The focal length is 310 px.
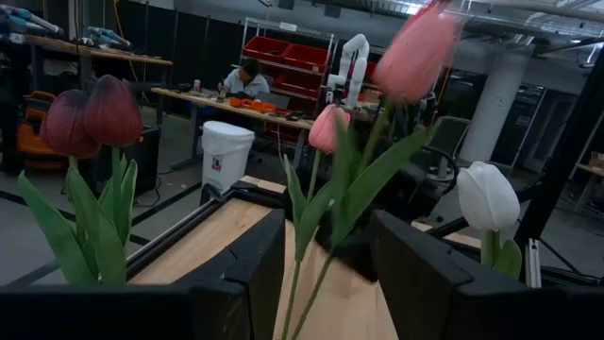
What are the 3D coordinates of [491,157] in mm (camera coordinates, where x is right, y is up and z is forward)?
(3056, 255, 4952)

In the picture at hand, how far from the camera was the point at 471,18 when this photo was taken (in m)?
4.315

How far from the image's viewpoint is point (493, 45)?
15.171 ft

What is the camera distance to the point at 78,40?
3067 mm

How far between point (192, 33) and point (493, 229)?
421.6 cm

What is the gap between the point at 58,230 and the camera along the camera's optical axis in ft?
0.664

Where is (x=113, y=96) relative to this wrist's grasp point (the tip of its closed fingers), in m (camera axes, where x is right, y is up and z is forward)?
(-0.139, 0.070, 0.095)

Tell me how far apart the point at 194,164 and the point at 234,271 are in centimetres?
346.6

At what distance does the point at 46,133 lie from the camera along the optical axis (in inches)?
8.16

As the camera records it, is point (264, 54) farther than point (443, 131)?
Yes

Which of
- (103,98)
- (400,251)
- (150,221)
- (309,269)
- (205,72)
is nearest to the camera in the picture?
(400,251)

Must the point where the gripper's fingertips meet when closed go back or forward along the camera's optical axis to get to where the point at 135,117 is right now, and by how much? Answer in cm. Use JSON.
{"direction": "forward", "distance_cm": 11.0}

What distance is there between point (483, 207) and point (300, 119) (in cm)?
280.5

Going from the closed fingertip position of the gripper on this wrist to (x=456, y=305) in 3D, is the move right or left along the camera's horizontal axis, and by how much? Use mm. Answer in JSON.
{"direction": "right", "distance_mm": 19}

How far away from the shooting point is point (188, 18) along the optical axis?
3.777 metres

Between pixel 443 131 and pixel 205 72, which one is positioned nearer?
pixel 443 131

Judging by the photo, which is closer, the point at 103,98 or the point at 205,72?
the point at 103,98

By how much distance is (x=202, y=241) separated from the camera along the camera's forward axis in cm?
62.1

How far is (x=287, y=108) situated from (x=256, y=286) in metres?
3.285

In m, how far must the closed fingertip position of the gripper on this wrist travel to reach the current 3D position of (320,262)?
0.556

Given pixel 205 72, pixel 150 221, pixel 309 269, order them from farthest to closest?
1. pixel 205 72
2. pixel 150 221
3. pixel 309 269

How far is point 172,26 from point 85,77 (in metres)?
1.343

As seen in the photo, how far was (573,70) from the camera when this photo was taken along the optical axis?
4543mm

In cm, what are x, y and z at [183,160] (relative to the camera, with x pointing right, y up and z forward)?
(-128.0, 13.6, 323.6)

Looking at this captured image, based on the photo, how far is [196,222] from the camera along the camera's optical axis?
671mm

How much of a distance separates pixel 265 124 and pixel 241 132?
543 mm

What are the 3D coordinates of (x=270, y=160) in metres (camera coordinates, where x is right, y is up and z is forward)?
(-0.401, 0.152, 3.638)
